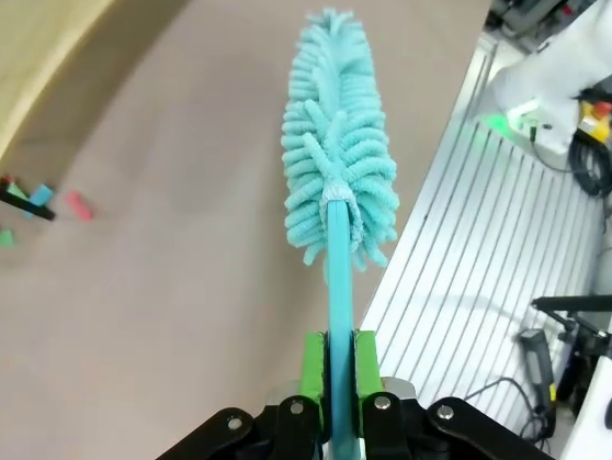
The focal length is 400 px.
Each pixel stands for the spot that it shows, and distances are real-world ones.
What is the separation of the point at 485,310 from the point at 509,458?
64.0 cm

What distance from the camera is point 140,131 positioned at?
1.501 feet

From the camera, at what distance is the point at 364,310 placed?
47.1 cm

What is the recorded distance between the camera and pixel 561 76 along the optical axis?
1.831ft

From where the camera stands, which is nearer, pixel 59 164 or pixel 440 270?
pixel 59 164

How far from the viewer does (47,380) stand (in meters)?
0.393

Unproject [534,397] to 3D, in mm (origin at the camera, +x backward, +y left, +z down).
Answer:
(-638, -445, 325)

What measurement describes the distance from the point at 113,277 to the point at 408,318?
447mm

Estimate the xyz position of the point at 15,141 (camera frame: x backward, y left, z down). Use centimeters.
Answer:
(-28.7, 26.2, -8.2)

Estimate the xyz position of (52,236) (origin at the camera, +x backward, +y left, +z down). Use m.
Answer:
(-0.420, 0.311, 0.006)

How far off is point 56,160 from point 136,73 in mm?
154

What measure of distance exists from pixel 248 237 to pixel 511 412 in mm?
588

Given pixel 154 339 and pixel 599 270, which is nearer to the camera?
pixel 154 339

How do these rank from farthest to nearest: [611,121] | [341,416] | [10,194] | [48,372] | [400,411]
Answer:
[611,121] > [48,372] > [10,194] > [341,416] > [400,411]

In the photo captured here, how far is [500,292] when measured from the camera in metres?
0.659

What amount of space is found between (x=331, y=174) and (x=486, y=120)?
26.03 inches

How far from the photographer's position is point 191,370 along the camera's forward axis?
1.405ft

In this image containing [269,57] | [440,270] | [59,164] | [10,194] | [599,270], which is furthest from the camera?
[599,270]

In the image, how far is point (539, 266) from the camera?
0.682 meters

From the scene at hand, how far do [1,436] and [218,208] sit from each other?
0.437 m

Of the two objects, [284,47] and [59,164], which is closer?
[59,164]

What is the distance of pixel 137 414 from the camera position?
16.07 inches

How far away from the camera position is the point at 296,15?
0.516 m
